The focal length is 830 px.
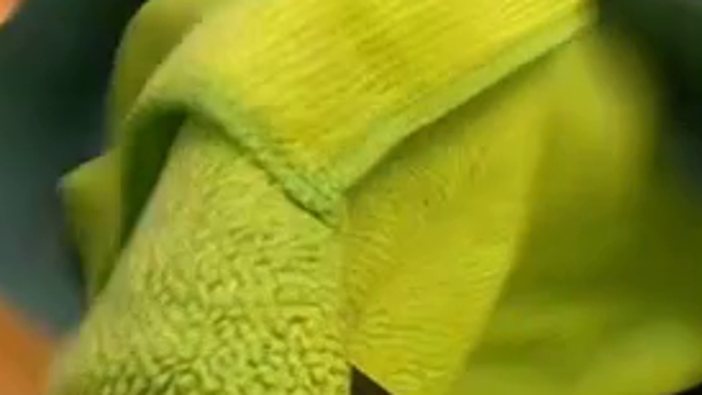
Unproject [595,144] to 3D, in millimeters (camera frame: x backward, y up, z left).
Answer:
(-256, 15, -69)

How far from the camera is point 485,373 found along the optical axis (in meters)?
0.253

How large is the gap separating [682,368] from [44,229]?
20.8 cm

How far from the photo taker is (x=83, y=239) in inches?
10.34

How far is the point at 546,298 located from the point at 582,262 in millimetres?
16

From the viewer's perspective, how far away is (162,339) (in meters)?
0.084

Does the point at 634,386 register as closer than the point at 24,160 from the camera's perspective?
Yes

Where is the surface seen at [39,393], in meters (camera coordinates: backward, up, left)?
(-0.337, -0.084, 0.133)

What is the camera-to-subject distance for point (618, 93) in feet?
0.889

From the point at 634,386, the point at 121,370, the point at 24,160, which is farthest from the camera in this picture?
the point at 24,160

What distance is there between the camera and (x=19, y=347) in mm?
340

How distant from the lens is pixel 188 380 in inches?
3.15

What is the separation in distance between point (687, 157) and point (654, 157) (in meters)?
0.021

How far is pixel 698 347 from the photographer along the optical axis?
27.1 cm

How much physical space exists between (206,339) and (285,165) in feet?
0.095

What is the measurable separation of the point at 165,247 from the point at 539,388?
18.7 cm

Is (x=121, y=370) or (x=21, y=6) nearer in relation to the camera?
(x=121, y=370)

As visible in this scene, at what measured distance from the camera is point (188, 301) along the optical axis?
87 millimetres

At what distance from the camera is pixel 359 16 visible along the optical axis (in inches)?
4.90

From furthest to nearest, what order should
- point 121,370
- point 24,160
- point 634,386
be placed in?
point 24,160
point 634,386
point 121,370

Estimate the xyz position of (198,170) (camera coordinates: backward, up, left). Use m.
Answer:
(-0.101, 0.003, 0.019)

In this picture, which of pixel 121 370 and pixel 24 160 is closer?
pixel 121 370
